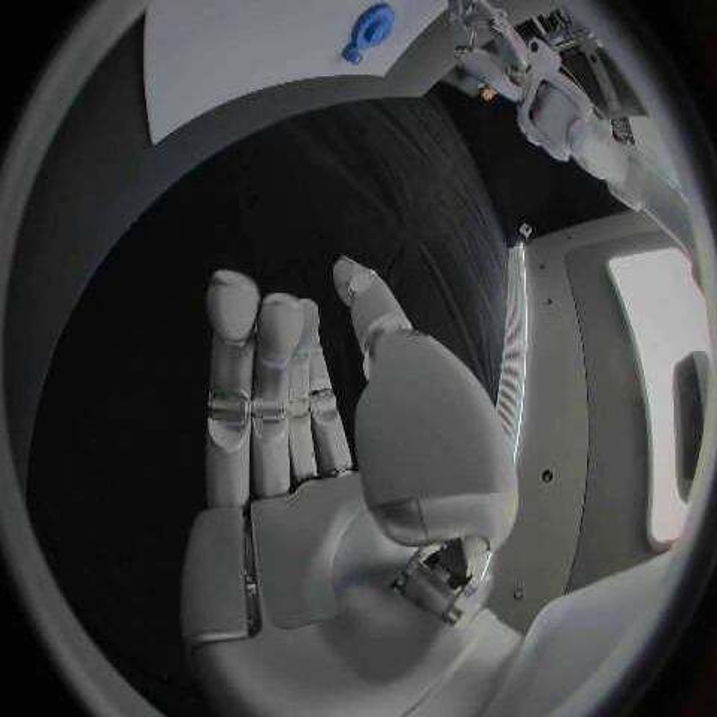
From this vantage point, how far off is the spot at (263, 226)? 52 centimeters.
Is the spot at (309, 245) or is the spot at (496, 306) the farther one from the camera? The spot at (496, 306).
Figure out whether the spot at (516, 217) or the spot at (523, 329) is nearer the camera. The spot at (523, 329).
